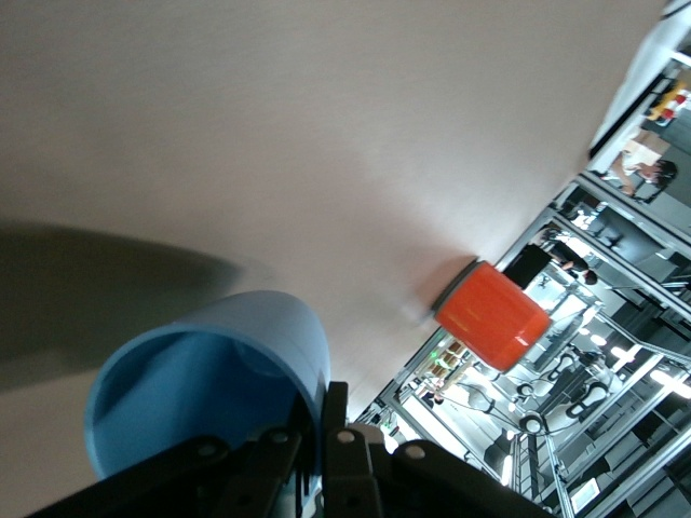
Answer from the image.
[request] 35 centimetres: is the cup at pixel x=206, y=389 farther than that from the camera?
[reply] no
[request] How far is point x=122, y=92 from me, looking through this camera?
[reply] 11.5 centimetres
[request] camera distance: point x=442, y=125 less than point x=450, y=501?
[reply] no
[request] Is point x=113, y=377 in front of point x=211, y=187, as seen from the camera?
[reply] yes
